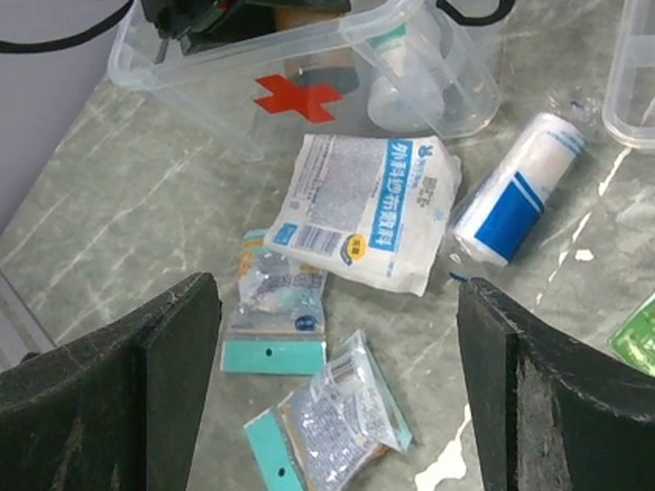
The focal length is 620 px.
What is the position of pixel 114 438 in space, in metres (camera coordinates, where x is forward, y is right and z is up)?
(0.094, -0.032, -0.029)

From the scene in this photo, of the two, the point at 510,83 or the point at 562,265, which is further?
the point at 510,83

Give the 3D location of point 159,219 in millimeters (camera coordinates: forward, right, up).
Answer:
(501, -135, 22)

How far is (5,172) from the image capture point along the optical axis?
0.634 m

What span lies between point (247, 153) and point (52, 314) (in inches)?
9.10

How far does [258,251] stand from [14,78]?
0.361 metres

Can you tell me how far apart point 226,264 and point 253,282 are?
0.154ft

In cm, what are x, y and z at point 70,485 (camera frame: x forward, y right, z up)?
(8.1, -3.3, -3.1)

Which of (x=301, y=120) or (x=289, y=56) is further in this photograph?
(x=301, y=120)

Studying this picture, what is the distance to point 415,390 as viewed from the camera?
0.332 metres

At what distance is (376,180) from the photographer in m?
0.367

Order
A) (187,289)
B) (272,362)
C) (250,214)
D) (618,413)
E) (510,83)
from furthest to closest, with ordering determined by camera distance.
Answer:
1. (250,214)
2. (272,362)
3. (510,83)
4. (187,289)
5. (618,413)

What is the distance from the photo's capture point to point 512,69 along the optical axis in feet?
1.191

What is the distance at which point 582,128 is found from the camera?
324mm

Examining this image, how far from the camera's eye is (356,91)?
1.142 feet

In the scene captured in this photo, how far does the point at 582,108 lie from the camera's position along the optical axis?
318 millimetres

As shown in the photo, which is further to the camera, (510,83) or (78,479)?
(510,83)

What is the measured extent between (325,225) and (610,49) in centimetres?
19.3

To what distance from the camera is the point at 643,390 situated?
0.076 m

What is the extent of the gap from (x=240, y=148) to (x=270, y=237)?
97mm

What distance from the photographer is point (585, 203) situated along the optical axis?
313mm

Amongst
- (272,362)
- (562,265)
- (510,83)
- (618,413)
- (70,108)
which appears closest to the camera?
(618,413)

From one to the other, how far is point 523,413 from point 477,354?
3.5 cm
